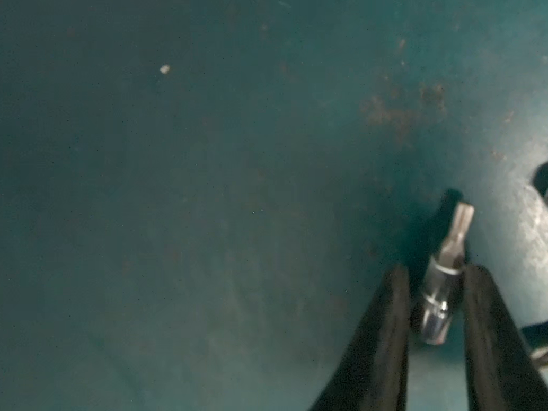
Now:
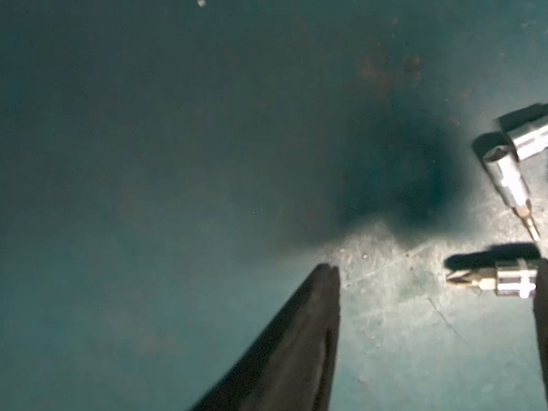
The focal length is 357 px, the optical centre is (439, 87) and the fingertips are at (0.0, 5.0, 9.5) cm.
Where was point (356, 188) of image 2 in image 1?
[389, 261]
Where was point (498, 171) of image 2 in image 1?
out of view
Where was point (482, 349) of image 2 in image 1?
out of view
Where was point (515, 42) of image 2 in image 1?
out of view
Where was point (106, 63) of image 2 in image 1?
[65, 163]
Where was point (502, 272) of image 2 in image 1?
out of view
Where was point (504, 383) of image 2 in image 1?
out of view
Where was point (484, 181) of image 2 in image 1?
out of view
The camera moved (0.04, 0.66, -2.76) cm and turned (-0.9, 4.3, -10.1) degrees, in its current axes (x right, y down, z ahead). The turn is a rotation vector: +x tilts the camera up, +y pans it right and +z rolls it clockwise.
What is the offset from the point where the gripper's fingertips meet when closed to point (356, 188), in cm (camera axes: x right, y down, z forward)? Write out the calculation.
Same point in image 1: (389, 261)
Lens distortion: small
Corrected for the turn = (389, 261) rotated by (0.9, -4.3, 10.1) degrees = (332, 243)
Parallax in y = 243 - 188 = 55 px
Pixels from centre = 243 - 87 = 156 px
Depth = (focal length * move down - pixels from centre * move ahead) / parallax = (357 * 0.66 - 156 * (-2.76)) / 55 = (235.62 - (-430.56)) / 55 = 666.18 / 55 = 12.1 cm
Right of the camera ~ -2.8 cm
Down from the camera ~ 3.2 cm
From the fingertips = (right, down, depth) - fingertips = (-2.8, 3.2, 12.1) - (0.0, 5.0, 9.5) = (-2.8, -1.8, 2.6) cm
Is that point where the fingertips would close? no
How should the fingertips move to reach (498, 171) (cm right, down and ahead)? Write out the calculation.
Same point in image 1: out of view, so can't triangulate
Depth ~ 12.1 cm
Right of the camera ~ 2.0 cm
Down from the camera ~ 2.6 cm
From the fingertips = (right, down, depth) - fingertips = (2.0, 2.6, 12.1) - (0.0, 5.0, 9.5) = (2.0, -2.4, 2.6) cm
Is that point where the fingertips would close? no
